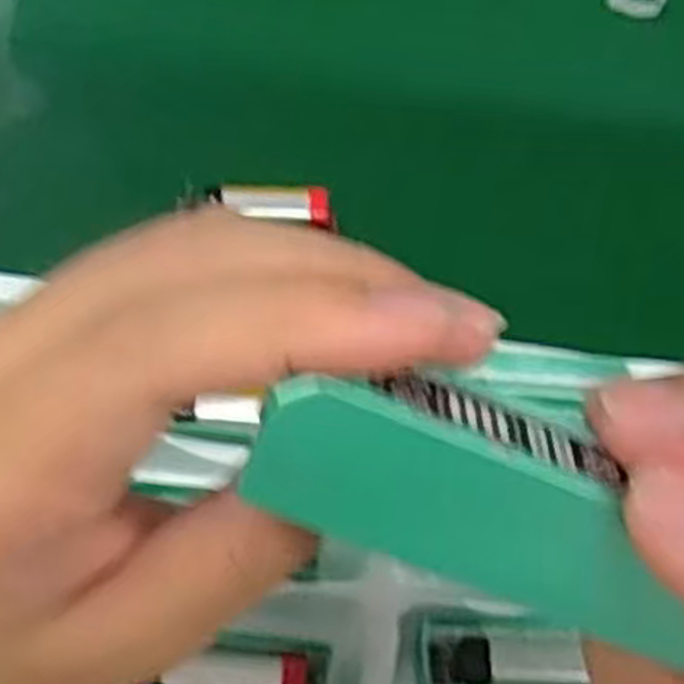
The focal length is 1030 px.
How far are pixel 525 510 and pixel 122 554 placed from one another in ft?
0.235

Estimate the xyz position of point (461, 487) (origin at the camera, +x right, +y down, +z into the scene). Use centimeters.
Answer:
(1.8, 2.2, 15.7)

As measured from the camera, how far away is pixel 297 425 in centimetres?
15.1

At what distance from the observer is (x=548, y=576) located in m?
0.161

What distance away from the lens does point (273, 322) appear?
5.64 inches

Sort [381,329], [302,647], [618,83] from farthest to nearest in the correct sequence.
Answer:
[618,83] → [302,647] → [381,329]

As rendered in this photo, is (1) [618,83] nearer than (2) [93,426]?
No

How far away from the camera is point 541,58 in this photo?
62.7 cm

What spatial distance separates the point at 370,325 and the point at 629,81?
516 millimetres

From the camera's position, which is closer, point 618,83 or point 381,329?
point 381,329

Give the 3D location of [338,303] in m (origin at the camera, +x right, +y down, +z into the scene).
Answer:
(-0.001, -0.005, 0.145)

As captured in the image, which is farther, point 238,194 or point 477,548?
point 238,194

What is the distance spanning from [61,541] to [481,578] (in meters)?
0.068

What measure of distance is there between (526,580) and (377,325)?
5.0 centimetres

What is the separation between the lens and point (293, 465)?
0.506ft

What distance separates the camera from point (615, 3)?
0.563 metres

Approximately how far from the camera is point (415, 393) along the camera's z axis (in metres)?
0.159

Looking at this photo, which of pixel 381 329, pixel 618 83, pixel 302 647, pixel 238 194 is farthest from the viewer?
pixel 618 83

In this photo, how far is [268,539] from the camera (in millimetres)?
170

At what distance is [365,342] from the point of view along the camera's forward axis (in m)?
0.146

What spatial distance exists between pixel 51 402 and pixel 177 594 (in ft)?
0.149

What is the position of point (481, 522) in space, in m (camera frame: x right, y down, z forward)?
(0.022, 0.028, 0.160)
